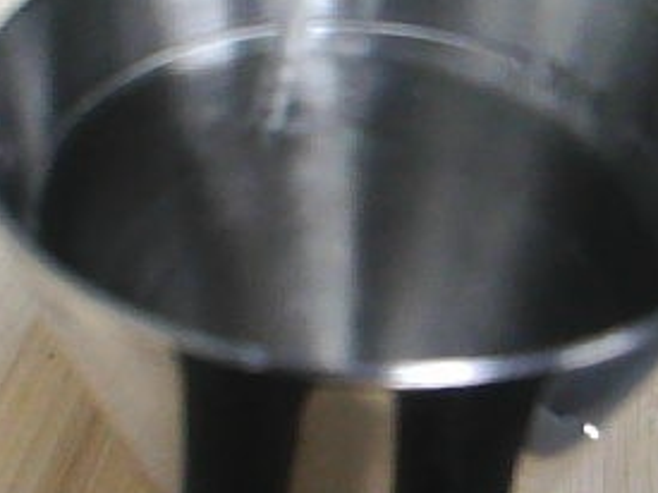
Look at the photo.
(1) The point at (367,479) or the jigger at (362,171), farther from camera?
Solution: The jigger at (362,171).
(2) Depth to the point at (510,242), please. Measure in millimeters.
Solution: 118 mm.
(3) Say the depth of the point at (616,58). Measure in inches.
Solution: 4.2 in.
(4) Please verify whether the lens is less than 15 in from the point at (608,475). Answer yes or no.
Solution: Yes.
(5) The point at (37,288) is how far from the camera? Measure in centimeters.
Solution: 7.6 cm.
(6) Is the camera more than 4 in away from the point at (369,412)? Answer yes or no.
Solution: No.
